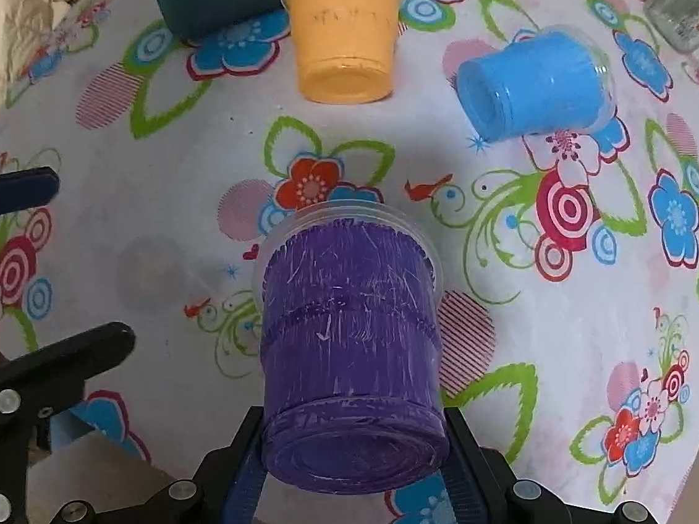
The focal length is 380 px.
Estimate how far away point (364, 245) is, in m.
0.117
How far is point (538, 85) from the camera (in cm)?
16.2
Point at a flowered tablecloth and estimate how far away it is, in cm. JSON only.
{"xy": [184, 206], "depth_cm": 20.1}
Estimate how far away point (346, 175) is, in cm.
20.8
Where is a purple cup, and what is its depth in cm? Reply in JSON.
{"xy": [351, 354], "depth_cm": 9.5}
